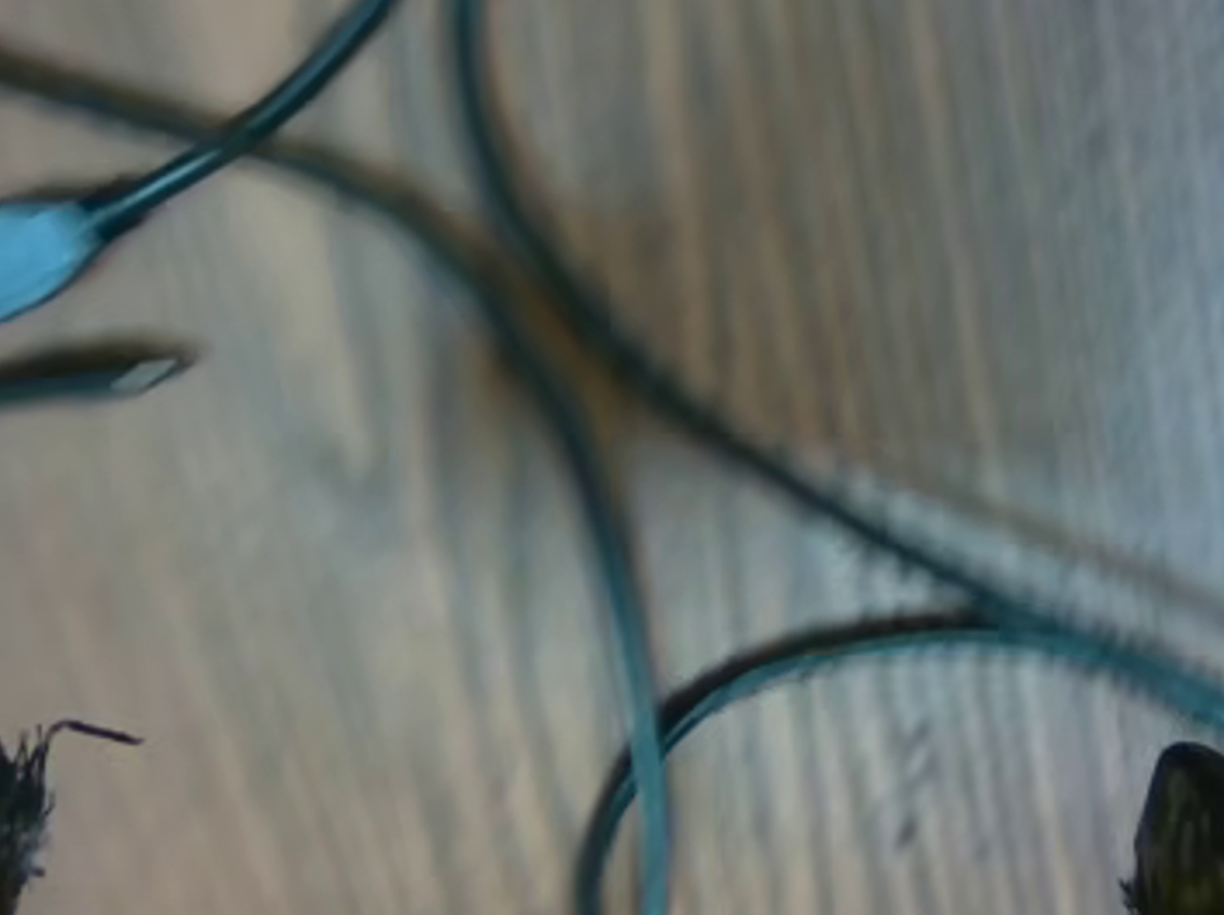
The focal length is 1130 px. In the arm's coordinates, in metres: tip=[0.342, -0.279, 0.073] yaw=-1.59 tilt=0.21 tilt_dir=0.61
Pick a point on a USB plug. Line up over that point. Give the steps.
USB plug: pixel (5, 258)
Where the gripper would land: (667, 477)
Error right in the image ~ -0.106 m
Error up in the image ~ 0.031 m
Image right, in the arm's axes = (cos(yaw), sin(yaw)) = (cos(-1.59), sin(-1.59)) = (-0.019, -1.000)
Image up, in the arm's axes = (-sin(yaw), cos(yaw)) = (1.000, -0.019)
Move = error right * image right + error up * image up = -0.106 * (-0.019, -1.000) + 0.031 * (1.000, -0.019) = (0.033, 0.105) m
Goal = tip + move = (0.342, -0.279) + (0.033, 0.105) = (0.375, -0.174) m
Length of the move = sqrt(0.033**2 + 0.105**2) = 0.110 m
Already lined up (within 0.02 m)? 0.110 >= 0.02, so no
